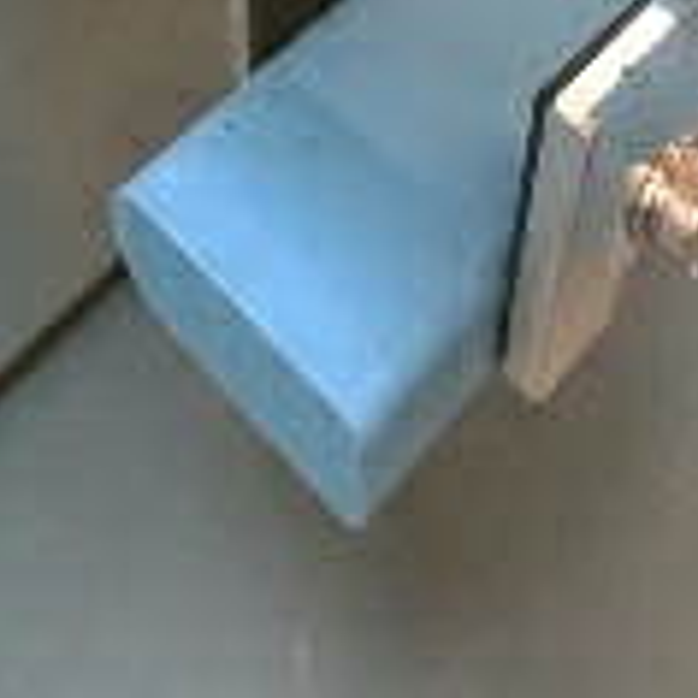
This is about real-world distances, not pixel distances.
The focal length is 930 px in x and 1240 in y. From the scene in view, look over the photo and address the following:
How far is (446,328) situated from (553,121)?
0.027m

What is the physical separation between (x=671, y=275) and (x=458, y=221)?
0.412 feet

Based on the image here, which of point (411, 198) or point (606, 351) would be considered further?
point (606, 351)

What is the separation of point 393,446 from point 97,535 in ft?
0.357

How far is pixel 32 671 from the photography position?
198mm

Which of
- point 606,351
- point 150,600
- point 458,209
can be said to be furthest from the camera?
point 606,351

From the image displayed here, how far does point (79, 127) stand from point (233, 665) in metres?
0.107

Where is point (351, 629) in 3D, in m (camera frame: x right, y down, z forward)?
(0.001, 0.046, 0.200)

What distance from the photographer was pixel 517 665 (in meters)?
0.195

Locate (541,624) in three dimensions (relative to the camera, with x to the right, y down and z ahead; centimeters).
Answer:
(4.2, 4.5, 19.9)

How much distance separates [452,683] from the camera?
19.4 cm

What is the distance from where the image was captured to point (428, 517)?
21.1 centimetres

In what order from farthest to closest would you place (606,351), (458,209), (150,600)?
(606,351) > (150,600) > (458,209)

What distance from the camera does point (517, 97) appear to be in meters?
0.146

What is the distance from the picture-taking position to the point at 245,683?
7.70 inches

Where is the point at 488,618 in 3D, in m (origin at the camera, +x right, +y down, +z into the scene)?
(0.030, 0.044, 0.200)

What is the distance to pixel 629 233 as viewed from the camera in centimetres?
11.3

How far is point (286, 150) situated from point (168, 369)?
0.331 ft

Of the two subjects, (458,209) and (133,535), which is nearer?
(458,209)

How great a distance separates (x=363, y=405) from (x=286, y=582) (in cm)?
9.3

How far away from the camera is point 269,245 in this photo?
0.132 meters

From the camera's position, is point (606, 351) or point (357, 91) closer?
point (357, 91)

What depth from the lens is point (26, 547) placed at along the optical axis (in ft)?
0.693
